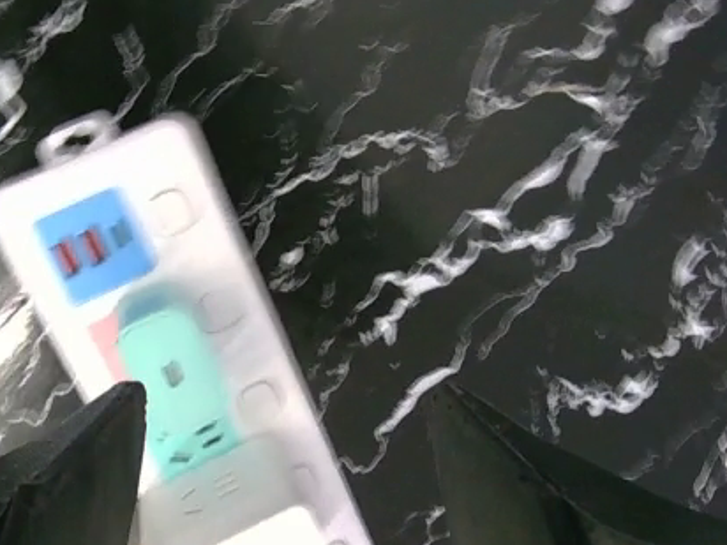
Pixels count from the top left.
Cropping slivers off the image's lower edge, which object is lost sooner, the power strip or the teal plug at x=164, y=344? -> the teal plug
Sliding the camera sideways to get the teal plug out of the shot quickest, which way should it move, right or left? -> right
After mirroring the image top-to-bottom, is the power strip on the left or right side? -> left
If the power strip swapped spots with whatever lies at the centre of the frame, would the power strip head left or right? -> right
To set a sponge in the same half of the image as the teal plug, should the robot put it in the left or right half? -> left
